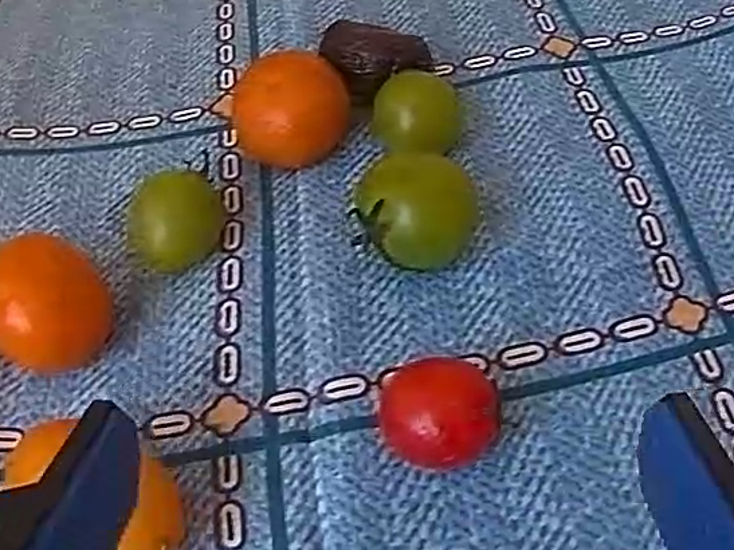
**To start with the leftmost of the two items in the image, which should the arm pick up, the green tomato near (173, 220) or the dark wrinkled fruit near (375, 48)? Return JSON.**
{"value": "the green tomato"}

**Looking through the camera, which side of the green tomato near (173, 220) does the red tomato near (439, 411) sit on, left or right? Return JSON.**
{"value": "right"}

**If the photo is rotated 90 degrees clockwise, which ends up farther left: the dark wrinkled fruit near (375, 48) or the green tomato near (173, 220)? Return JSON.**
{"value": "the green tomato"}

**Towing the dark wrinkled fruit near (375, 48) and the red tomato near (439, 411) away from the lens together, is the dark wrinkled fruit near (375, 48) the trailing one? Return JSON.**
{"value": "no"}

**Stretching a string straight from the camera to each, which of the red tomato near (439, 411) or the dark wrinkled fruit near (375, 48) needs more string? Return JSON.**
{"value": "the dark wrinkled fruit"}

